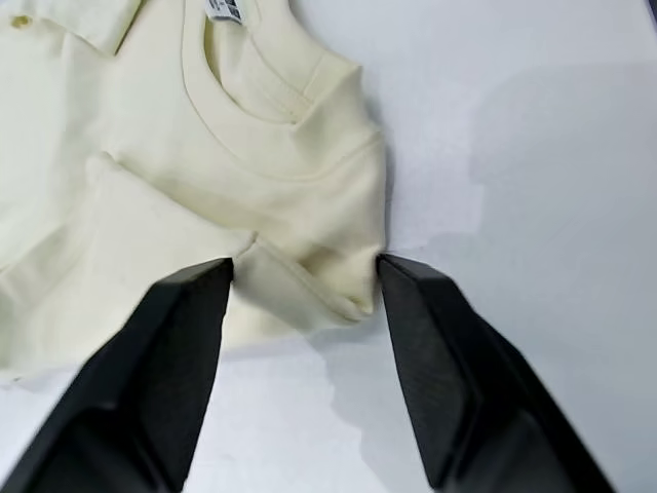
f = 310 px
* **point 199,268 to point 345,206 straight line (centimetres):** 4.8
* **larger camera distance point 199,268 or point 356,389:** point 356,389
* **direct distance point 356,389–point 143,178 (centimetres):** 13.8
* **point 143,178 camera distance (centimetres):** 15.0
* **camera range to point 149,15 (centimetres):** 16.3
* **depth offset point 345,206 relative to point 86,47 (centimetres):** -7.1
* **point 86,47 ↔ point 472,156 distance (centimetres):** 21.3
